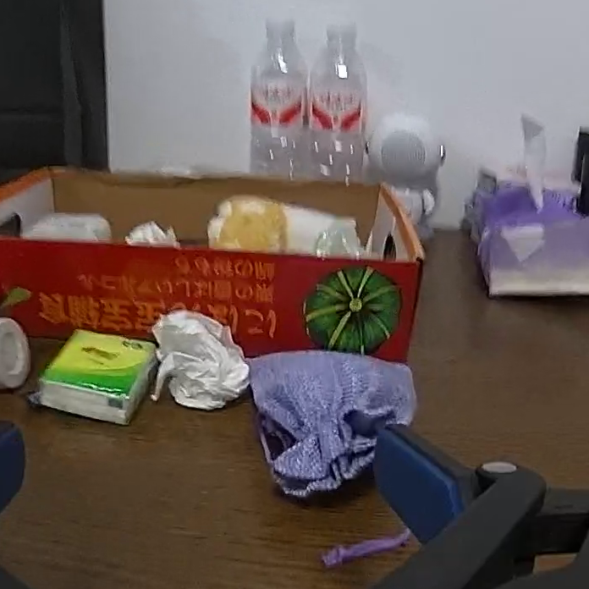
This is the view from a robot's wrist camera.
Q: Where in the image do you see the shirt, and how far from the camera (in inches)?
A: I can't spot any shirt.
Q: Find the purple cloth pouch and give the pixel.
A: <328, 414>
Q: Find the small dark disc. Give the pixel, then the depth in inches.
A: This image doesn't seem to have a small dark disc in it.
